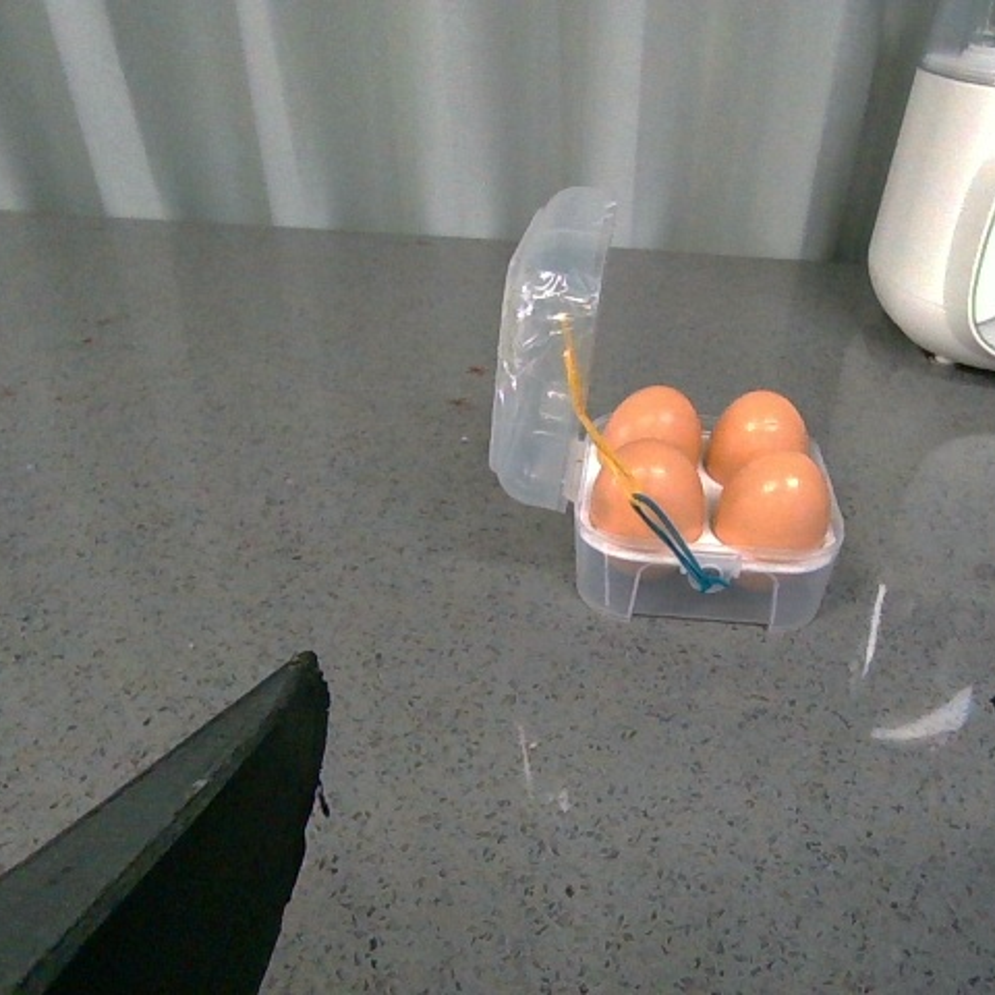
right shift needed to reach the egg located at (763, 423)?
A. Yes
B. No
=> A.
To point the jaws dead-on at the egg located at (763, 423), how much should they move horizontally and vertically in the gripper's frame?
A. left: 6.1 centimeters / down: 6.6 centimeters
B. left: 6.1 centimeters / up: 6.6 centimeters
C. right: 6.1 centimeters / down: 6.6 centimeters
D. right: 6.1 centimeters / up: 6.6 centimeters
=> C.
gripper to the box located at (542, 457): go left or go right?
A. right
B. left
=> B.
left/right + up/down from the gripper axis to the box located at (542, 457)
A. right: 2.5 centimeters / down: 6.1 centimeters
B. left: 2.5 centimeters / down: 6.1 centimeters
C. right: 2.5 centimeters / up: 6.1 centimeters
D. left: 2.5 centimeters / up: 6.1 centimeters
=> B.
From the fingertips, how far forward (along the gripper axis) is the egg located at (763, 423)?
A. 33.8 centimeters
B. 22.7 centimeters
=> B.
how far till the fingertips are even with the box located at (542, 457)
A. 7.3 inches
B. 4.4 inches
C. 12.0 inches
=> A.
